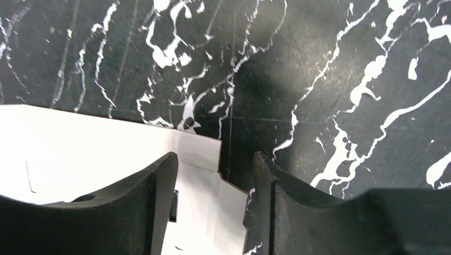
Operator: I'd like the distance from the camera to the cardboard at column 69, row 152. Measure in centimeters. Roughly is fine. Answer in a sentence.
Robot: In camera coordinates, the cardboard has a depth of 18 centimetres.
Operator: How far do I shift left or right to line up with the cardboard, in centimeters? Roughly is fine. Answer in a sentence.
Robot: I need to move sideways to line up with the cardboard, and the move is 11 centimetres to the left.
